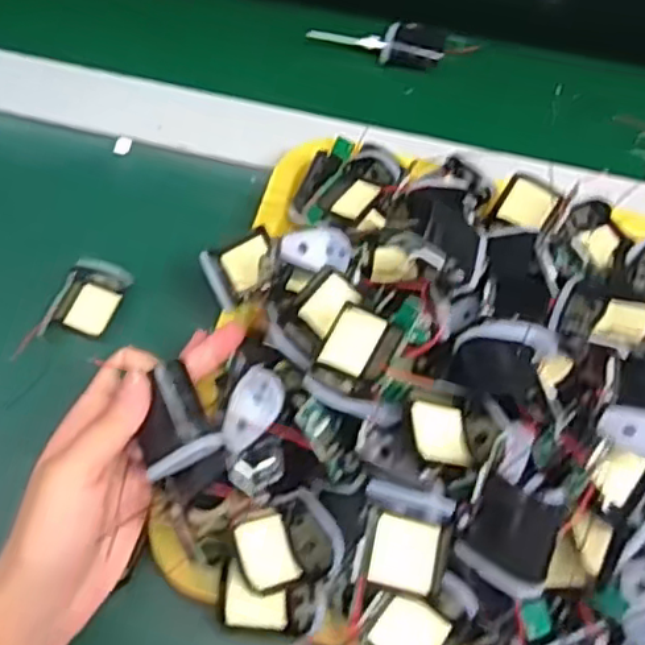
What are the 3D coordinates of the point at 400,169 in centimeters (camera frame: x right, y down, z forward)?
(4.4, -9.0, 43.7)

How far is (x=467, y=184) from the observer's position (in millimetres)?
450

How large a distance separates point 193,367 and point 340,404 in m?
0.080

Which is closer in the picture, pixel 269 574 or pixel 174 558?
pixel 269 574

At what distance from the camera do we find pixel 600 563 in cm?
36.3

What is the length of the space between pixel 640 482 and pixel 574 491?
0.124 ft

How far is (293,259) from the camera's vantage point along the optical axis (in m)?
0.380

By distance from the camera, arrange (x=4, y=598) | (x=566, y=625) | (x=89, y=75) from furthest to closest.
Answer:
(x=89, y=75) → (x=566, y=625) → (x=4, y=598)

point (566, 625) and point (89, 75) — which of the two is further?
point (89, 75)

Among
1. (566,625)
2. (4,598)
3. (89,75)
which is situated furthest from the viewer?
(89,75)

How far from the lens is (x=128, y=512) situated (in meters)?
0.371

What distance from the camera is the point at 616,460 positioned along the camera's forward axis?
1.195ft

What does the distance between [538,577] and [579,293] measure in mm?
124

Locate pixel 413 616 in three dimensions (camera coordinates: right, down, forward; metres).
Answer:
(0.037, 0.120, 0.361)

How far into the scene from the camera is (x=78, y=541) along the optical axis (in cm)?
32.8

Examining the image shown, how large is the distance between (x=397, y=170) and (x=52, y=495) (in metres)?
0.246

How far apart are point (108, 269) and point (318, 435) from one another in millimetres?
184

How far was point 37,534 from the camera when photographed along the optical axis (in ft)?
1.067

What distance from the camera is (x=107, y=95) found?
1.784 feet

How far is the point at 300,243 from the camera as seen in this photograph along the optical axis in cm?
38.1

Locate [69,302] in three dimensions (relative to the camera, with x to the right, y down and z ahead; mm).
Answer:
(-151, -14, 451)

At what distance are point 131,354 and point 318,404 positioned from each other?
94 millimetres
